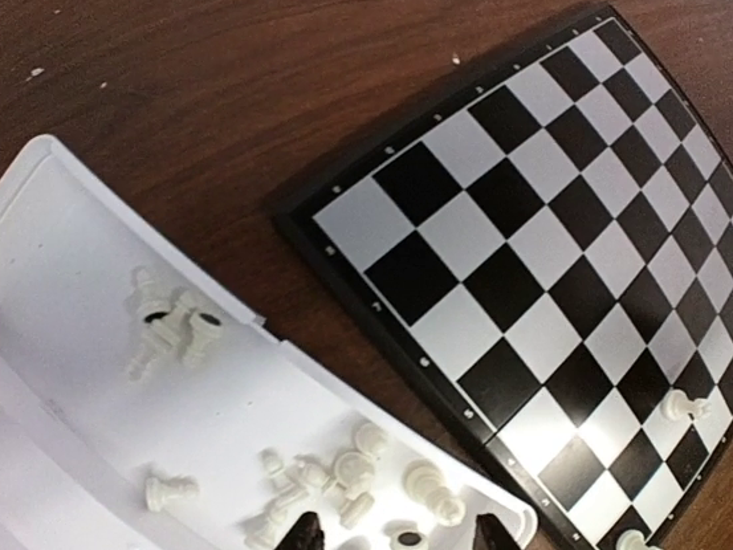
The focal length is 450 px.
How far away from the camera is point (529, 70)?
8.80 inches

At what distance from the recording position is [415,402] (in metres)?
0.203

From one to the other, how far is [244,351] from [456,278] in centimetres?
10.1

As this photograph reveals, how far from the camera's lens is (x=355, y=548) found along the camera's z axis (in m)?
0.183

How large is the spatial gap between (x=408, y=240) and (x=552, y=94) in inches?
4.87

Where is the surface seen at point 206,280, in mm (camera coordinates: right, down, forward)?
(-59, 1, 159)

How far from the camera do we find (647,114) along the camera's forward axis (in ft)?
0.767

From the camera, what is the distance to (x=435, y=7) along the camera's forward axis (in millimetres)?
241

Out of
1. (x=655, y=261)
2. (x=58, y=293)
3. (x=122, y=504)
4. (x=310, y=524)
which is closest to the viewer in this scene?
(x=310, y=524)

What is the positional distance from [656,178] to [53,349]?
34.3 cm

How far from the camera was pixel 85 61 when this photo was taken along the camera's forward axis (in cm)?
20.7

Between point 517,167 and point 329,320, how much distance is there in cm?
11.9

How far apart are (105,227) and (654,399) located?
299 millimetres

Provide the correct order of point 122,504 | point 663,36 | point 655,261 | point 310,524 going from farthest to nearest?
point 663,36
point 655,261
point 122,504
point 310,524

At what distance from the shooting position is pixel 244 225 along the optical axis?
0.205 m

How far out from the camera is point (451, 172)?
20.6 cm

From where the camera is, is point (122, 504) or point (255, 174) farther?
point (255, 174)

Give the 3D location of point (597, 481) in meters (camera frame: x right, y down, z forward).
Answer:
(0.119, 0.106, 0.192)

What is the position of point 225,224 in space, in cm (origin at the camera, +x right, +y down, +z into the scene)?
(-6.6, -2.4, 20.4)

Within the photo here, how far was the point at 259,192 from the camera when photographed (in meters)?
0.209

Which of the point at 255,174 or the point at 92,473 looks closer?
the point at 92,473

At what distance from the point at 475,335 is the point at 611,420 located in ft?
0.298

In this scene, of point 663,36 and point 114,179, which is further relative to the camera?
point 663,36
